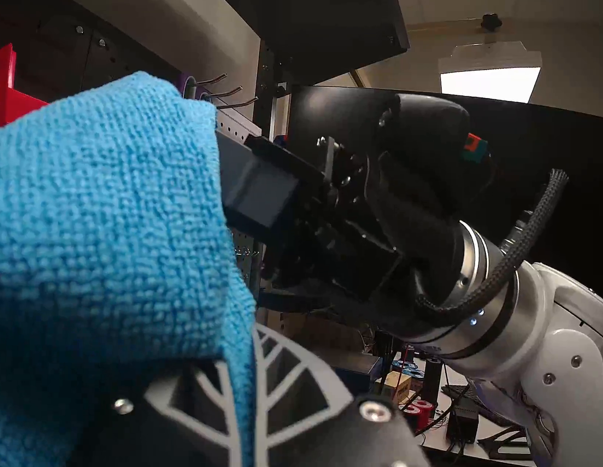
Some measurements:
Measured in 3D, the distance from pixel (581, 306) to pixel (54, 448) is 27 centimetres.
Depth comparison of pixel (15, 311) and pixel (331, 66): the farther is pixel (331, 66).
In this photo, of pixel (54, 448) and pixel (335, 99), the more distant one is pixel (335, 99).
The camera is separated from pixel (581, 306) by 21 centimetres.
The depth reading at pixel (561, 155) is 58 centimetres.
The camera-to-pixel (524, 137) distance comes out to 59 centimetres.
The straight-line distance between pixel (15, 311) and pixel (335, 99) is 62 centimetres.
